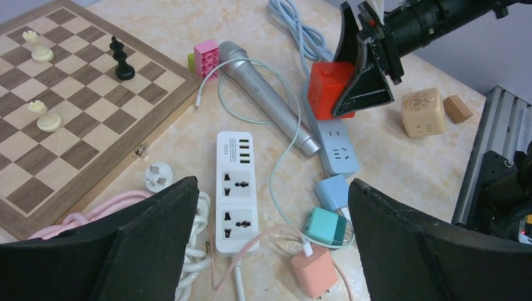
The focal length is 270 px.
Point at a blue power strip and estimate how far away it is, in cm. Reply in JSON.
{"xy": [339, 147], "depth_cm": 39.9}
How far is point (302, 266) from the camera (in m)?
0.29
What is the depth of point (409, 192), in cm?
41.7
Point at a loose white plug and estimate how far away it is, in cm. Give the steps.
Position in the image: (157, 177)
Opposite edges: (145, 177), (172, 177)
Span in the image = 172 - 145 = 27 px
True span ≈ 3.1 cm
Distance = focal length · true span / span in the image = 270 · 3.1 / 27 = 31.0 cm
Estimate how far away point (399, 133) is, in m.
0.48
